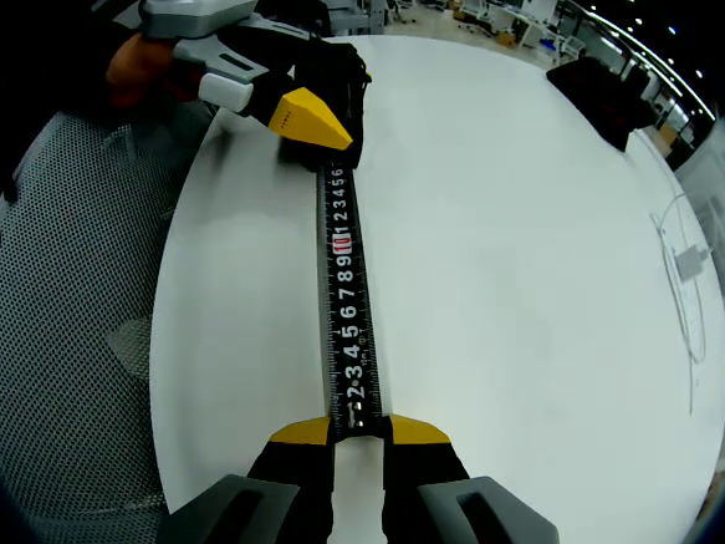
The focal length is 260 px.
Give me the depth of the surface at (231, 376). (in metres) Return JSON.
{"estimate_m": 0.128}
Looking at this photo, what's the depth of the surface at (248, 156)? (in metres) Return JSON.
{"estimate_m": 0.198}
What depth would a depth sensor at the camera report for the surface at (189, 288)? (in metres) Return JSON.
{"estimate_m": 0.149}
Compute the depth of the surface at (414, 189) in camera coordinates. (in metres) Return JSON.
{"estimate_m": 0.178}
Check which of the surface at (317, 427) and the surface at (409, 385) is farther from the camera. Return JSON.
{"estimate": "surface at (409, 385)"}
